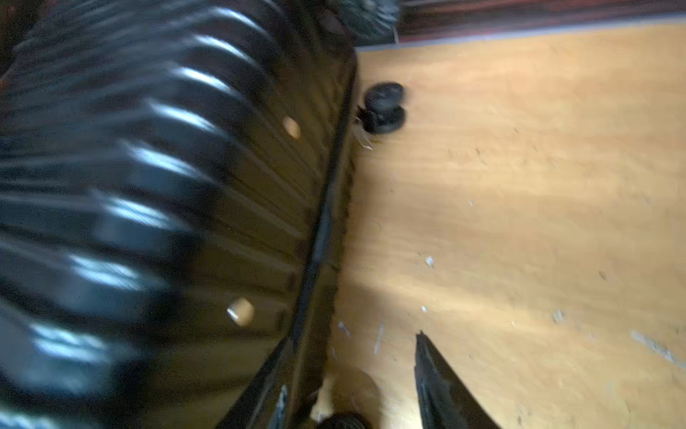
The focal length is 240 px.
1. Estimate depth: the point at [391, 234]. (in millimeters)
It's roughly 275 mm from the lens.
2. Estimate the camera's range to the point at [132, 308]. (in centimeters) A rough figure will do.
It's about 8 cm away.
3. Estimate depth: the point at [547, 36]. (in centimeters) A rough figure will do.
32 cm from the camera.
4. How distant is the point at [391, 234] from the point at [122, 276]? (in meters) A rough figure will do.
Around 0.23 m, point to point.
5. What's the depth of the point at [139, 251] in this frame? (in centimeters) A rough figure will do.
It's about 9 cm away.
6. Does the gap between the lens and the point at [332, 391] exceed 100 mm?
yes
